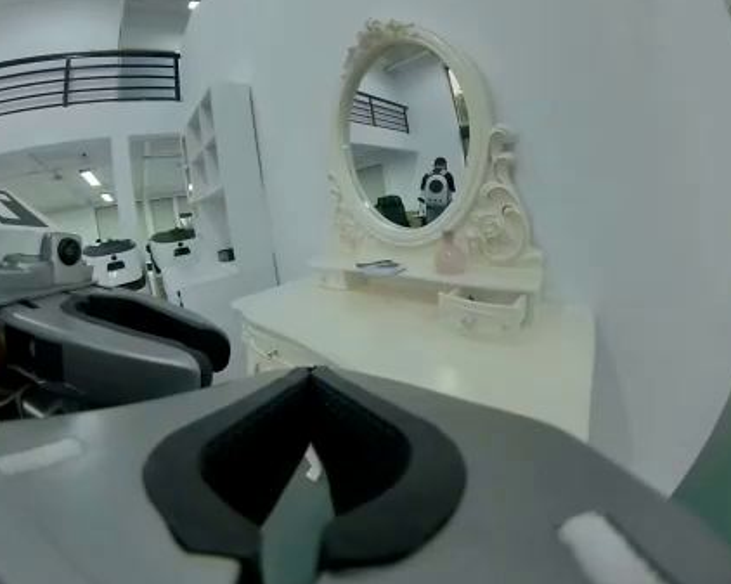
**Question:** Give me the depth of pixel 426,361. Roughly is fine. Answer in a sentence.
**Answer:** In camera coordinates, pixel 426,361 has a depth of 493 mm.

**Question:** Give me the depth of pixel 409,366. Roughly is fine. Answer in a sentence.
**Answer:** In camera coordinates, pixel 409,366 has a depth of 485 mm.

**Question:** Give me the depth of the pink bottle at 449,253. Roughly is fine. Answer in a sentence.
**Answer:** In camera coordinates, the pink bottle at 449,253 has a depth of 629 mm.

